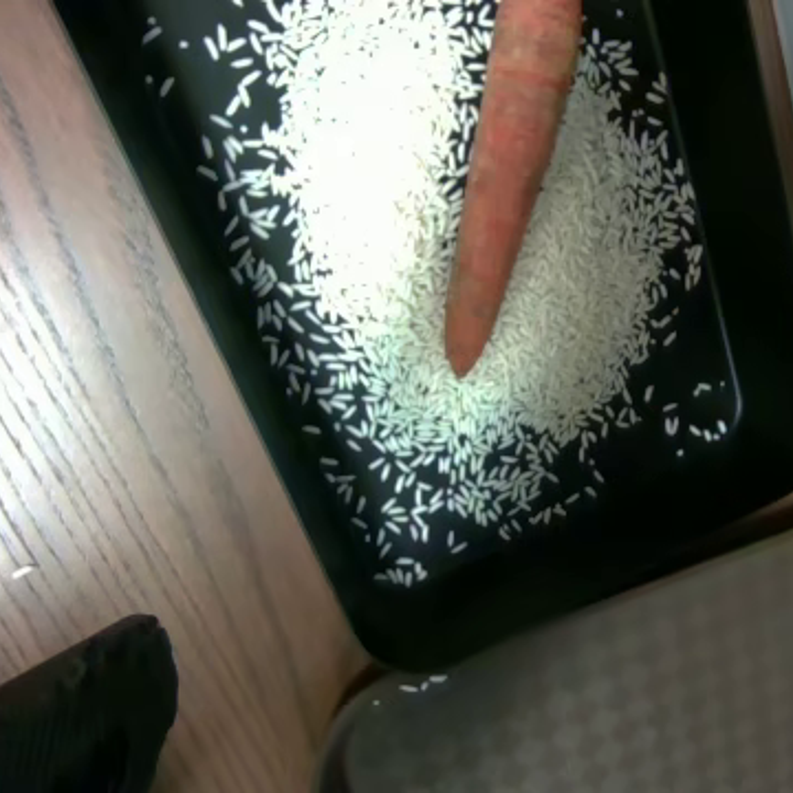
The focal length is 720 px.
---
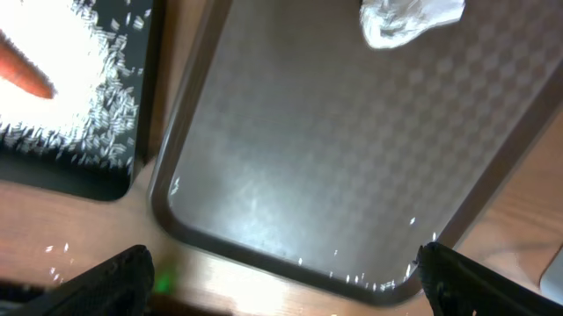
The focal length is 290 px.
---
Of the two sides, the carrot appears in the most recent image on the left.
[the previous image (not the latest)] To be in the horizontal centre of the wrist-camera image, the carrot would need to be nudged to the left.
